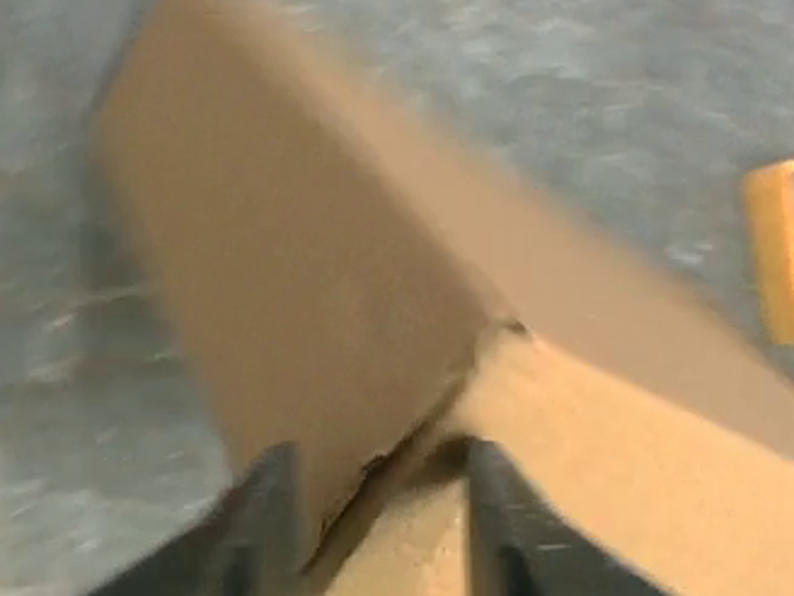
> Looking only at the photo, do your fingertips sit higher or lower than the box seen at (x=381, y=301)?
lower
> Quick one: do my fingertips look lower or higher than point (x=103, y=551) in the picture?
higher
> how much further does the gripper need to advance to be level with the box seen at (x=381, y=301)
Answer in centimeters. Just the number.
3.0
